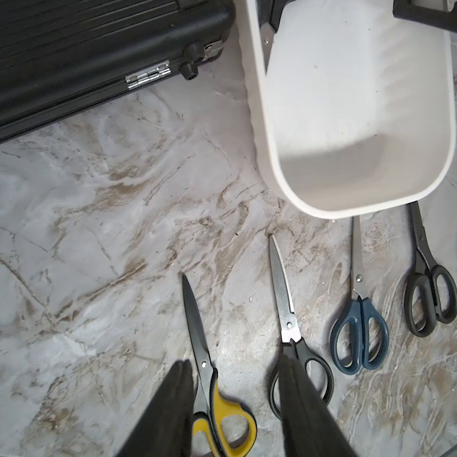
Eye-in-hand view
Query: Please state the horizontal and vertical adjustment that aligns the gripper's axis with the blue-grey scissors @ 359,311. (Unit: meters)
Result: Right: 0.120 m, down: 0.128 m
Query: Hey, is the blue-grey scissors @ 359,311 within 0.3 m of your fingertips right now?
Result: Yep
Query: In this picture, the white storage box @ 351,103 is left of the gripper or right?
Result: Right
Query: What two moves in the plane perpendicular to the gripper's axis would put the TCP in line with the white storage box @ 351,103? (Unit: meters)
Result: Right: 0.108 m, up: 0.045 m
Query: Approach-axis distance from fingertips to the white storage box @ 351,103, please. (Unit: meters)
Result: 0.227 m
